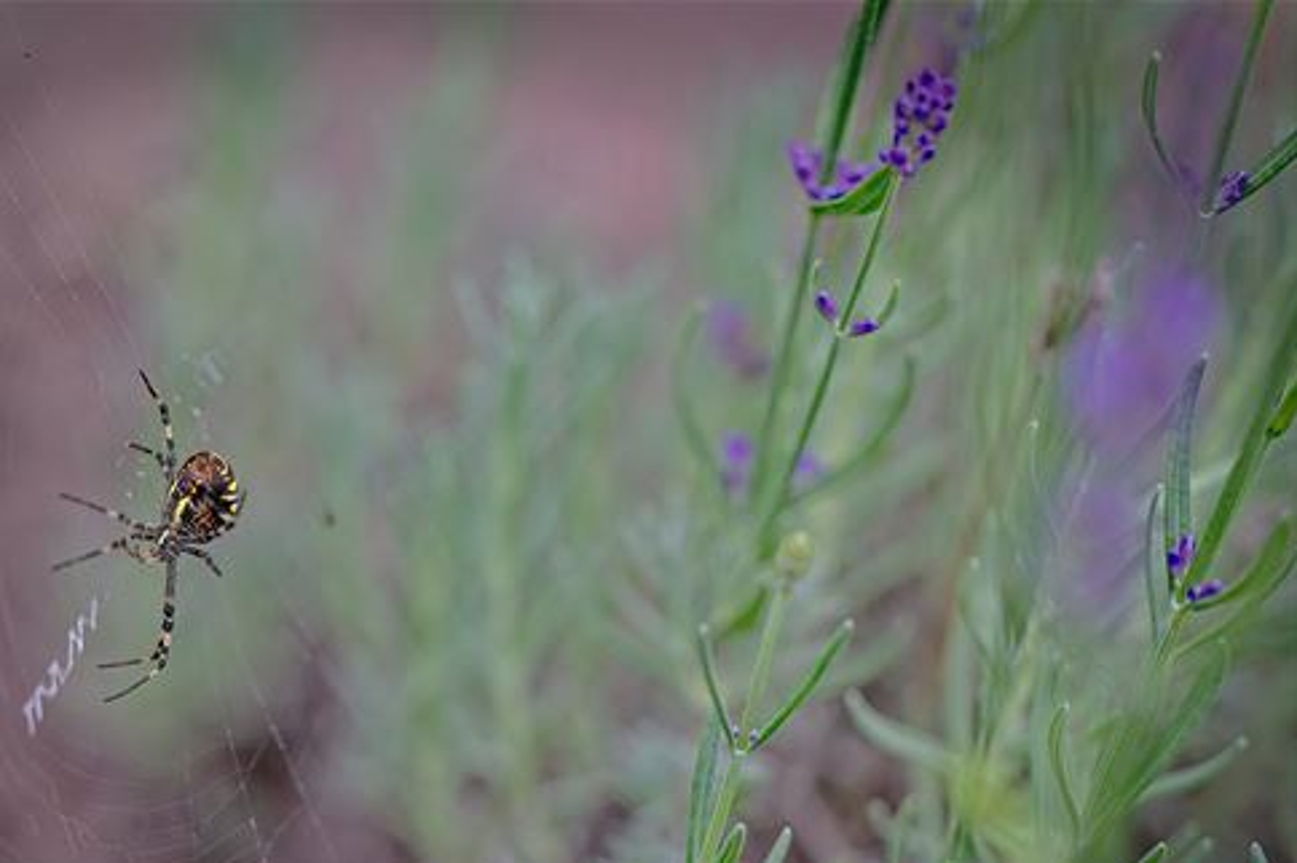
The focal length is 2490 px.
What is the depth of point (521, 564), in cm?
36.2
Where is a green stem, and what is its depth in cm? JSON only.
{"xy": [829, 360], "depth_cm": 27.0}
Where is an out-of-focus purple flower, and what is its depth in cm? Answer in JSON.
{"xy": [1126, 424], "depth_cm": 35.4}
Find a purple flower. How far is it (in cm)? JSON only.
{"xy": [1140, 357], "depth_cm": 36.0}
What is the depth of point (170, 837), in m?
0.381
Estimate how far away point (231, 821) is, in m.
0.394
